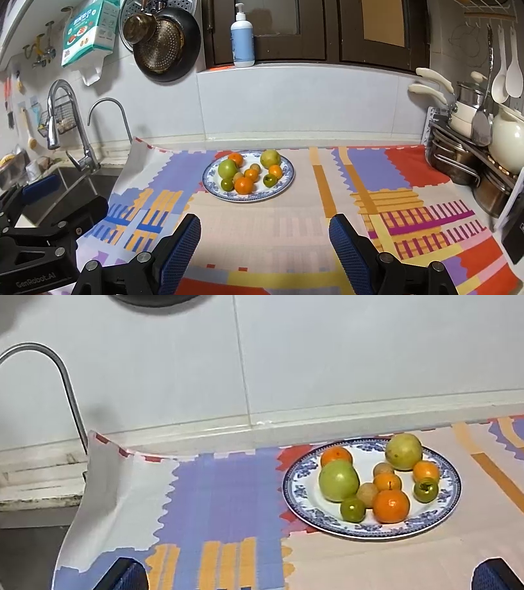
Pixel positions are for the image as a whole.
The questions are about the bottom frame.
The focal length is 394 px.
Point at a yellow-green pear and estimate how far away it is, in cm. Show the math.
Location: (403, 451)
Opposite edges: (390, 464), (418, 438)
Span in pixels = √((418 - 390)² + (464 - 438)²) = 38 px
Real span ≈ 4.9 cm
Distance from the camera = focal length × real span / span in pixels = 394 × 4.9 / 38 = 50.8 cm
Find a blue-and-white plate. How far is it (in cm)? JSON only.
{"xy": [449, 508], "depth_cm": 40.8}
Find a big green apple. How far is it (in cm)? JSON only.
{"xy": [338, 481], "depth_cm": 43.7}
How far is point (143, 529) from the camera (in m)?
0.435
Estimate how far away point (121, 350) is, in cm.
49.6
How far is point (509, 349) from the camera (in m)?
0.557
